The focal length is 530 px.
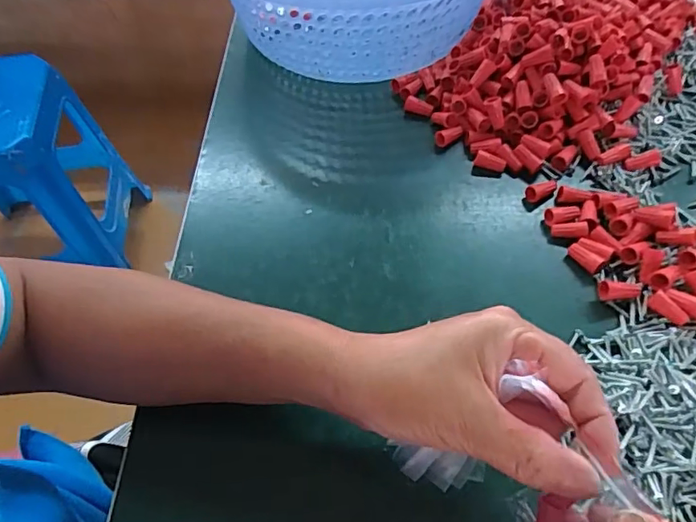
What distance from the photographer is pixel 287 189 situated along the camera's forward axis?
1.290ft

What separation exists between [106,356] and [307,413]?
0.360 feet

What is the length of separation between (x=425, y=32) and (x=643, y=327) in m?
0.259

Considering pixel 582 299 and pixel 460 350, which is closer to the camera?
pixel 460 350

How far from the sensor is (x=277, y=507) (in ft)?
0.888

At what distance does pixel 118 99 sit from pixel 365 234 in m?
1.795

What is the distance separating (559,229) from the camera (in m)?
0.354

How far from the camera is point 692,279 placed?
1.037 feet

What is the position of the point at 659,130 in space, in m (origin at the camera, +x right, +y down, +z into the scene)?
(0.234, -0.098, 0.404)

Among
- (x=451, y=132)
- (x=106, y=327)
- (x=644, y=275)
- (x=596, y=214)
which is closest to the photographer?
(x=106, y=327)

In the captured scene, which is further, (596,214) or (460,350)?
(596,214)

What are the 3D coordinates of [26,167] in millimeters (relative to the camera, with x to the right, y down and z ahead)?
(-589, -171, 950)

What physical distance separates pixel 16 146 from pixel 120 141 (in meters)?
0.860

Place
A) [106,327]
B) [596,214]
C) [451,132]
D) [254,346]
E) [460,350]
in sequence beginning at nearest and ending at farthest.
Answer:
[460,350]
[254,346]
[106,327]
[596,214]
[451,132]

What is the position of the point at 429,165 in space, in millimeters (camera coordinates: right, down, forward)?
(62, -73, 405)

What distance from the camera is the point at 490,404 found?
203mm

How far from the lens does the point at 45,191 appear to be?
3.231 ft

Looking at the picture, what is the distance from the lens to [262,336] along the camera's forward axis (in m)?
0.242

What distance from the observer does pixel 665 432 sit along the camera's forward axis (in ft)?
0.906

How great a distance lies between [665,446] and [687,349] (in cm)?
6.1

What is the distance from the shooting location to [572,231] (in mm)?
352

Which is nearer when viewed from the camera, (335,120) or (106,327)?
(106,327)

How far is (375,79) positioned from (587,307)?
0.250 meters
